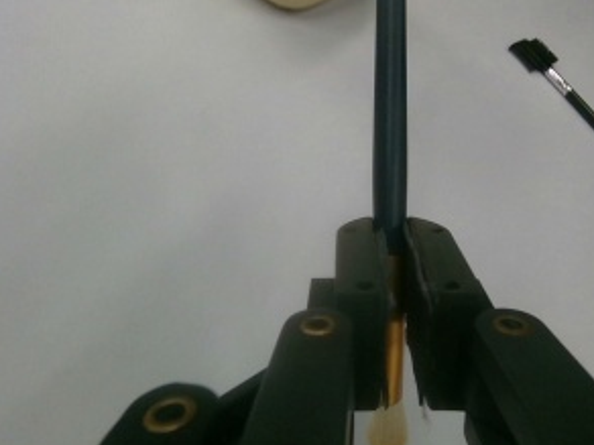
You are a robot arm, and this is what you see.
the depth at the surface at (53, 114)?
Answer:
0.201 m.
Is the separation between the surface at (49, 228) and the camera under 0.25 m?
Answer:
Yes.
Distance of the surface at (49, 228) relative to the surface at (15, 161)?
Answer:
0.035 m.
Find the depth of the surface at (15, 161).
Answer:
0.187 m.
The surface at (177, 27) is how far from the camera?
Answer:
0.240 m.
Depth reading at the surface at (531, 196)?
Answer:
0.213 m.
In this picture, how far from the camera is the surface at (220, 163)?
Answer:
0.199 m.
